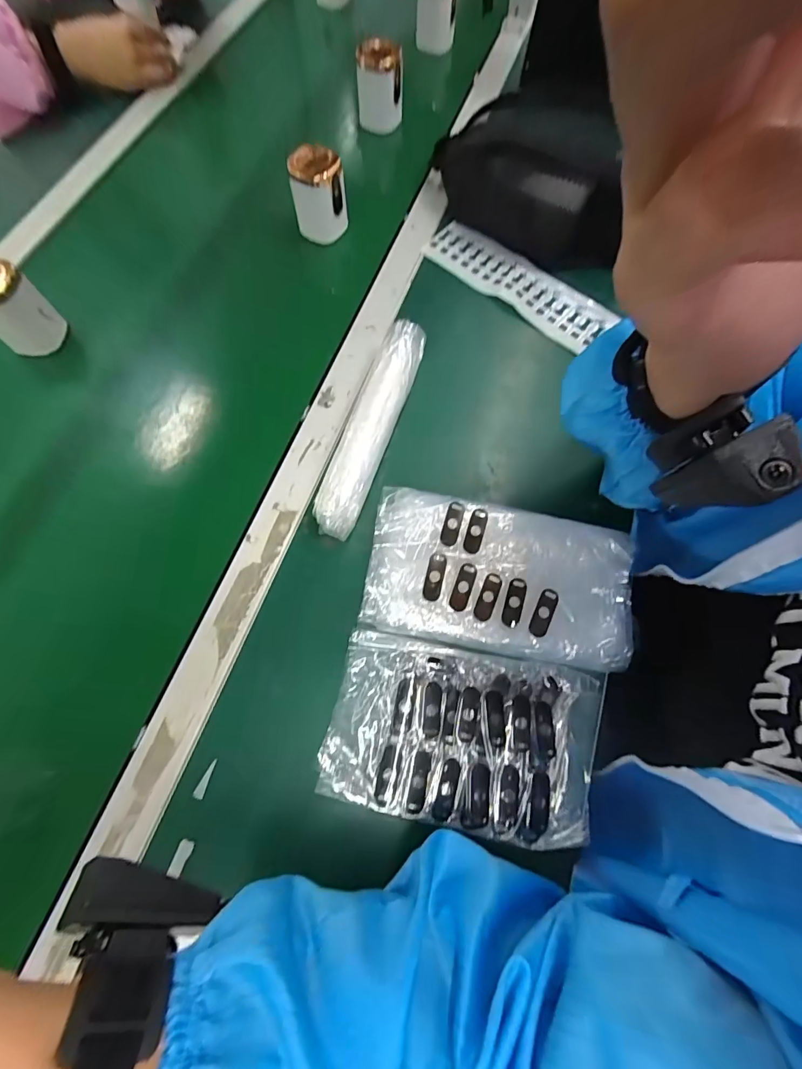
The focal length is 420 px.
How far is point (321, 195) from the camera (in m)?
0.478
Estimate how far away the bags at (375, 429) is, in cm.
40.3
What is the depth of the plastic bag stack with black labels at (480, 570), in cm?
35.8
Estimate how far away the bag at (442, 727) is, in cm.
32.6
